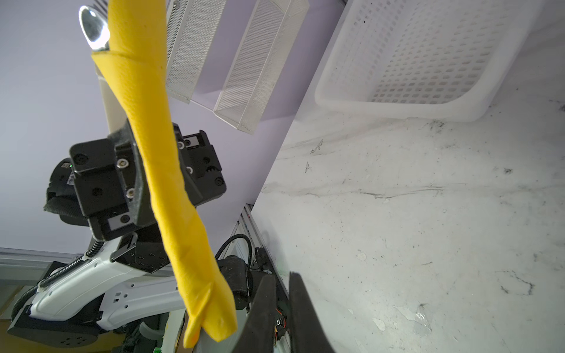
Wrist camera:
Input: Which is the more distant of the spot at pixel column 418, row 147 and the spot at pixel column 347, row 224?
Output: The spot at pixel column 347, row 224
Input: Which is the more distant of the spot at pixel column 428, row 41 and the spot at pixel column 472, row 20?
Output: The spot at pixel column 428, row 41
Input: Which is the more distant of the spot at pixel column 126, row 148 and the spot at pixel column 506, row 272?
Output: The spot at pixel column 506, row 272
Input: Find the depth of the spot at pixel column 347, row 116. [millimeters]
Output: 450 mm
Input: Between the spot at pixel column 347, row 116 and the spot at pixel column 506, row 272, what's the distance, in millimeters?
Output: 337 mm
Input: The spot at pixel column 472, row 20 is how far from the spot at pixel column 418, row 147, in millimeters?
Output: 189 mm
